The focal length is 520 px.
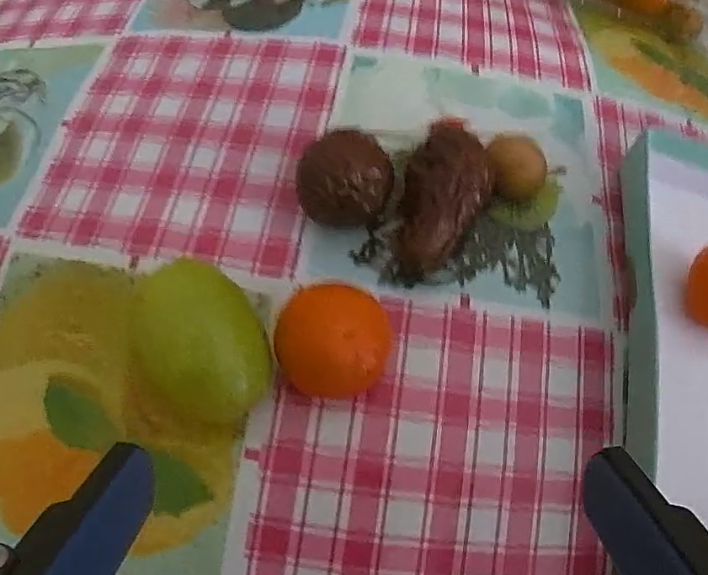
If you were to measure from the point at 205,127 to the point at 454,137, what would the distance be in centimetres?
10.7

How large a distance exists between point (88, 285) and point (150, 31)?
14.8 centimetres

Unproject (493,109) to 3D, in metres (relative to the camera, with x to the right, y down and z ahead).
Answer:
(0.064, -0.083, 0.224)

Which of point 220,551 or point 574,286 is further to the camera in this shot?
point 574,286

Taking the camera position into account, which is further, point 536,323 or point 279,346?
point 536,323

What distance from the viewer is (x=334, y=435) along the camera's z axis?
16.4 cm

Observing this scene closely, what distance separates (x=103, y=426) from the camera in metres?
0.158

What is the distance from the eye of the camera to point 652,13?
27.2cm

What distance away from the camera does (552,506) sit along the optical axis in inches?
6.15

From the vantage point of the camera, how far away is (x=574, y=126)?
8.81 inches

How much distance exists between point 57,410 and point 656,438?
7.90 inches

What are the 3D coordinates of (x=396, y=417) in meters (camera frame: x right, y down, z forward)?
(0.014, 0.043, 0.167)

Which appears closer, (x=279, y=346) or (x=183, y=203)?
(x=279, y=346)

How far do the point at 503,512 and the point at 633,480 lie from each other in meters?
0.081

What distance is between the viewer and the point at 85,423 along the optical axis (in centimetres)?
15.8

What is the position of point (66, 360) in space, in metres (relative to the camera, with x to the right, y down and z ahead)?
(-0.105, 0.026, 0.167)

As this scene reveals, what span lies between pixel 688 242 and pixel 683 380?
68 millimetres

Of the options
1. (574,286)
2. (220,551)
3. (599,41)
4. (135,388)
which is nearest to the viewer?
(220,551)

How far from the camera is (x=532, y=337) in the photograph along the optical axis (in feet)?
0.595

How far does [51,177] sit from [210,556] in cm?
17.0

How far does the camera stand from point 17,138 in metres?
0.207

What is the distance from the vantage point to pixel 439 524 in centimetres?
15.3

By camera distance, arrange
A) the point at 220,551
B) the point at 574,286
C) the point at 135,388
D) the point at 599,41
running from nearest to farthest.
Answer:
the point at 220,551
the point at 135,388
the point at 574,286
the point at 599,41
